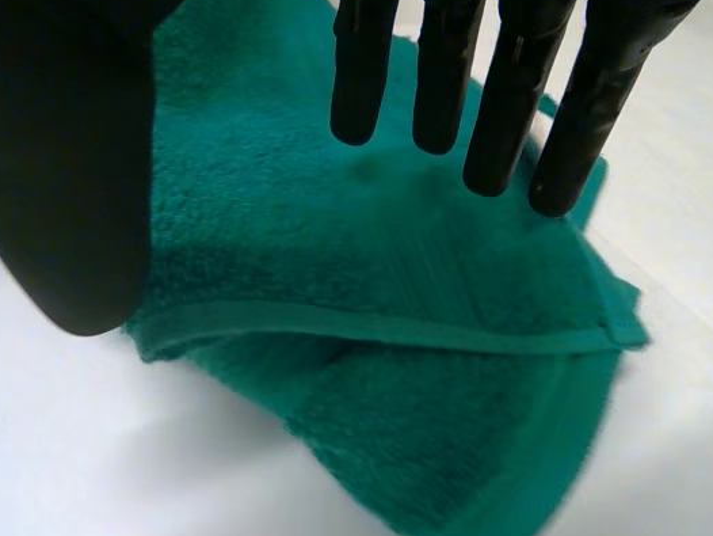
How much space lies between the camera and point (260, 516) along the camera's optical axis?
16.5cm

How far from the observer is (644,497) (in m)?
0.172

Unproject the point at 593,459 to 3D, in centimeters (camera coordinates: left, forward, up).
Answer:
(-8.1, 18.0, -6.5)

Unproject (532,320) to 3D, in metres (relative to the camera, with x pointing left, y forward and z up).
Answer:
(-0.070, 0.213, -0.021)

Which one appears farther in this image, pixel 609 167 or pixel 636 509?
pixel 609 167

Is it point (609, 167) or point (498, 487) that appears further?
point (609, 167)

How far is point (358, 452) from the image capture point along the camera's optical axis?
174mm

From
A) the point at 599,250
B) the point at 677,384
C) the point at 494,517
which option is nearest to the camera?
the point at 494,517

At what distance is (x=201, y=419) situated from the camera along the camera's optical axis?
0.185m

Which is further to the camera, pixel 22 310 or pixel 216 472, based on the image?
pixel 22 310

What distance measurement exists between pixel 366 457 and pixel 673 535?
0.325 feet

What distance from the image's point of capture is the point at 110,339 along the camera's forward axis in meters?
0.208

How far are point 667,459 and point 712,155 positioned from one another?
0.249m

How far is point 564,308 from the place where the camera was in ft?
0.713

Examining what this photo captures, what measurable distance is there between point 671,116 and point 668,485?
0.974 feet

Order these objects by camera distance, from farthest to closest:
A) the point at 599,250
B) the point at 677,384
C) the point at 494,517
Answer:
the point at 599,250, the point at 677,384, the point at 494,517

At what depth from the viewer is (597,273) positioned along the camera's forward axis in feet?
0.754

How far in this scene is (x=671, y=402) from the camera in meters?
0.200

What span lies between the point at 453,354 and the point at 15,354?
0.165m

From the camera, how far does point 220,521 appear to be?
0.164 m

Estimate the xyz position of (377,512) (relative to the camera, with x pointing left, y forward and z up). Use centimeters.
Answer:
(-0.7, 16.6, -7.7)

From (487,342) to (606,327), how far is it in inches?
2.02

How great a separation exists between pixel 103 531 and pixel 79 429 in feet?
0.121
